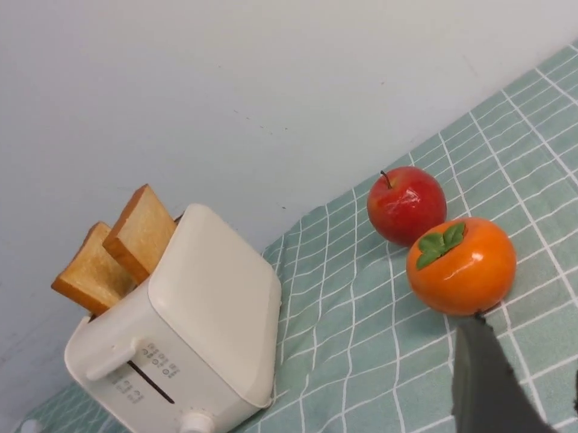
The persimmon near column 461, row 268 is at a depth of 39.0 cm.
Pixel column 379, row 295 is at a depth of 53.3 cm.
The toaster near column 189, row 324 is at a depth of 47.2 cm.
Pixel column 274, row 394 is at a depth of 52.8 cm.
Pixel column 74, row 106 is at a depth of 81.7 cm.
Pixel column 419, row 226 is at a depth of 52.6 cm.
From the lens, pixel column 321, row 83 is about 75.5 cm away.
